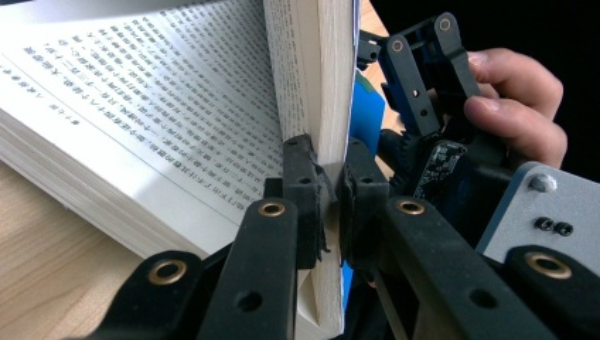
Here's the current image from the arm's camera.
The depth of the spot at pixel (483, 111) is 5.7 inches.
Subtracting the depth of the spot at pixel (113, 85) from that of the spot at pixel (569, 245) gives -2.0 inches.
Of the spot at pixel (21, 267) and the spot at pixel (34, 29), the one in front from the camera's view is the spot at pixel (21, 267).
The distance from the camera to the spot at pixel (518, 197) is 4.5 inches.
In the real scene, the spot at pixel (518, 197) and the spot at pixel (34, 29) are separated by 8.9 inches, point to point.
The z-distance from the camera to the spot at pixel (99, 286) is 5.2 inches.
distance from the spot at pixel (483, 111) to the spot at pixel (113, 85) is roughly 7.4 inches
